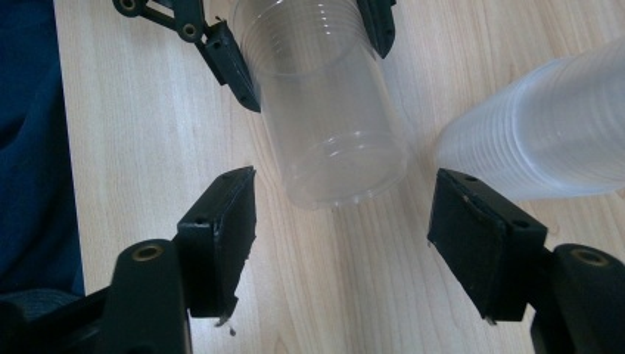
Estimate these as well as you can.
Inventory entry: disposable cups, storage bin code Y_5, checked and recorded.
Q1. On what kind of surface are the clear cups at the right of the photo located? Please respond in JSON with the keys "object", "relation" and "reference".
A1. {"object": "clear cups", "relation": "on", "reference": "light wood-grain surface"}

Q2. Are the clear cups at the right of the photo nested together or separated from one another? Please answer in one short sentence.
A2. The cups at the right are nested together.

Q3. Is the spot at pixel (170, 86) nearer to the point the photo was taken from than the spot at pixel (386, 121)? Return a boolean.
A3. false

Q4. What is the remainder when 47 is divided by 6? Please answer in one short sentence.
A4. The remainder is 5.

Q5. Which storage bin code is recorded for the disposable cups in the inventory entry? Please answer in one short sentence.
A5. The recorded storage bin code is Y_5.

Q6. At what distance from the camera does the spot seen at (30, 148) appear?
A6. I'd estimate 0.240 m.

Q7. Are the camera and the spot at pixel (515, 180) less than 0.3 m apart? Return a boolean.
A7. true

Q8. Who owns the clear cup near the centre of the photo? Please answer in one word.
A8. Unknown

